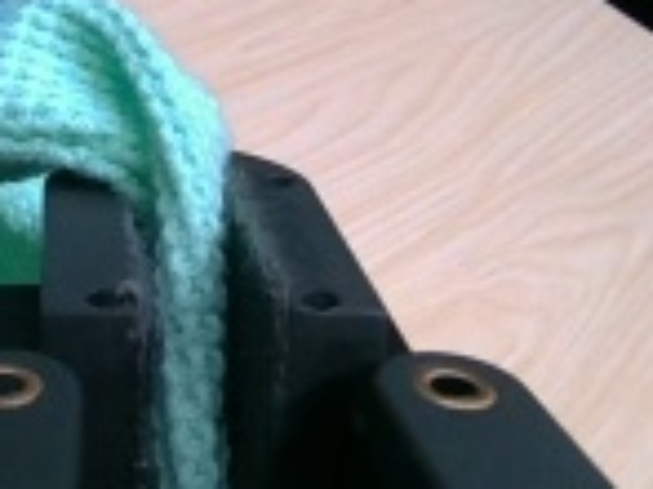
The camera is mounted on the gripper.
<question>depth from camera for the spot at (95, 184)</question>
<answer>The spot at (95, 184) appears at a camera distance of 98 millimeters.</answer>
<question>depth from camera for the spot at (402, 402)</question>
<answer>The spot at (402, 402) appears at a camera distance of 75 millimeters.</answer>
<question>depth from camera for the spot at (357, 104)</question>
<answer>The spot at (357, 104) appears at a camera distance of 502 millimeters.</answer>
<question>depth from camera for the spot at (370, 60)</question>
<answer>The spot at (370, 60) appears at a camera distance of 536 millimeters.</answer>
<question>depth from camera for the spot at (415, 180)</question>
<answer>The spot at (415, 180) appears at a camera distance of 478 millimeters.</answer>
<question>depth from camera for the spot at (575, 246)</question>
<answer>The spot at (575, 246) appears at a camera distance of 494 millimeters.</answer>
